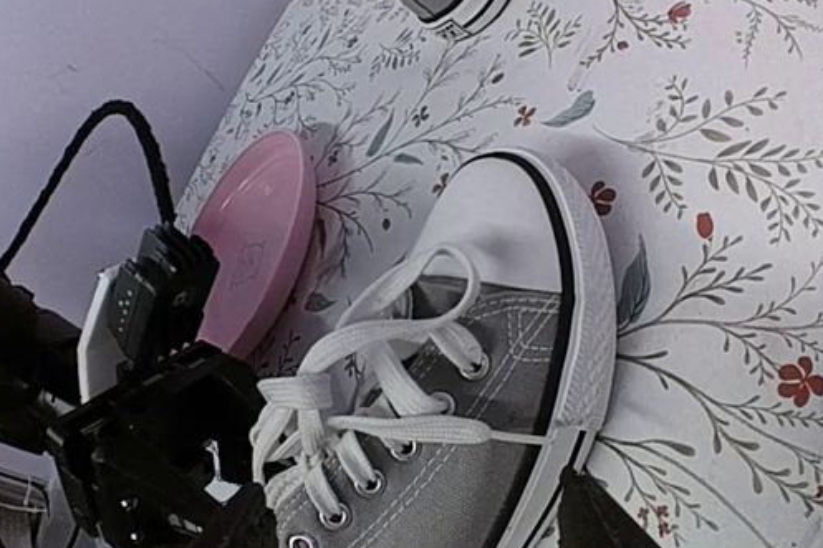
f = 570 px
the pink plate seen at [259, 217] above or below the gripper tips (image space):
above
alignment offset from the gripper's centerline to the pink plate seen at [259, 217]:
5 in to the left; 4 in down
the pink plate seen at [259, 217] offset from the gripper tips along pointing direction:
13 in
